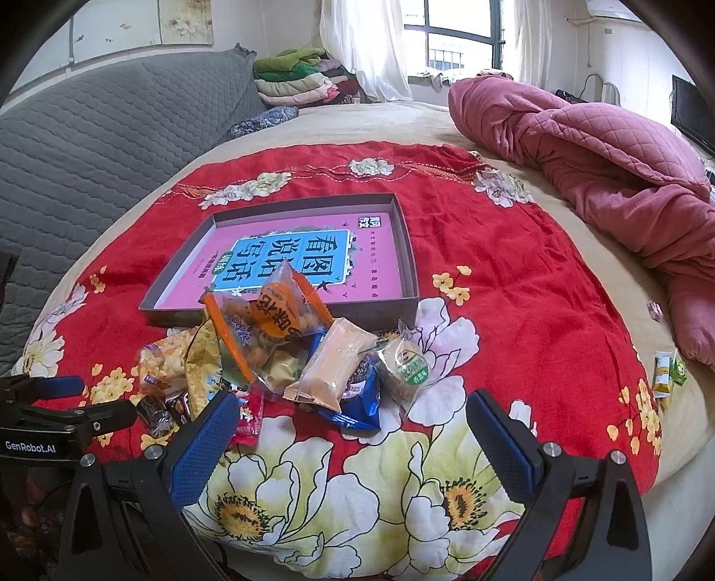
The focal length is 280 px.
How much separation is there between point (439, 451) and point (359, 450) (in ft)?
0.18

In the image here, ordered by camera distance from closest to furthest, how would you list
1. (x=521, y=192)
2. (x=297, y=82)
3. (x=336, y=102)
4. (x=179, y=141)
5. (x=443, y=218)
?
(x=443, y=218) < (x=521, y=192) < (x=179, y=141) < (x=297, y=82) < (x=336, y=102)

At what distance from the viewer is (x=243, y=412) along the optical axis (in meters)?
0.18

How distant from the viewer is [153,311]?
0.791 feet

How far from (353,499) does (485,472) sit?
3.49 inches

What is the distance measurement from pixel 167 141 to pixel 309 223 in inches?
35.19

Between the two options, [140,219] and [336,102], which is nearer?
[140,219]

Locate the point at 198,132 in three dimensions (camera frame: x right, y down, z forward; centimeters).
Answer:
(-69.2, -79.7, 87.0)

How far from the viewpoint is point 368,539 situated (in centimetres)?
13.1

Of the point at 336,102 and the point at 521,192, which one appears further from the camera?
the point at 336,102

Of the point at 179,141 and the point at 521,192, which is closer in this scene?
the point at 521,192

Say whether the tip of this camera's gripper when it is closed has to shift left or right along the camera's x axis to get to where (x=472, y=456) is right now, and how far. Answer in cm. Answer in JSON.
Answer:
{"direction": "right", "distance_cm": 7.8}

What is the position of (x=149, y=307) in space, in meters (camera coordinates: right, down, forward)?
(-0.244, -0.007, 0.260)

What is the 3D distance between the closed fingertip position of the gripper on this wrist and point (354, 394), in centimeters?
5.6

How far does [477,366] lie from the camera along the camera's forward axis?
20.1 centimetres

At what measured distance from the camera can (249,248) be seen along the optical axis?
355 millimetres

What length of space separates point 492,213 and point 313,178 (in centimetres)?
33.7

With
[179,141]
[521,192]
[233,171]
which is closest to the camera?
[521,192]

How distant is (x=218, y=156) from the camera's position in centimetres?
76.7

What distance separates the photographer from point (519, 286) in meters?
0.28

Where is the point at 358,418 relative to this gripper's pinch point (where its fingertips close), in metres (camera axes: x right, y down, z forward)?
(0.002, 0.036, 0.049)

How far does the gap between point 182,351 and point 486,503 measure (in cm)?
27.1

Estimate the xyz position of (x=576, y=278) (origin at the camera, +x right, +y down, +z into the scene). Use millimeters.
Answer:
(293, -46, 273)

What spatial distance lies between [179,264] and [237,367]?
23.1 cm

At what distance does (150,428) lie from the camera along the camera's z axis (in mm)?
167

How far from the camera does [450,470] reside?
0.15 meters

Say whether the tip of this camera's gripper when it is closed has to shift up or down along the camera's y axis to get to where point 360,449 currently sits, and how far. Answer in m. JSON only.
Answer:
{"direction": "down", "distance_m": 0.056}
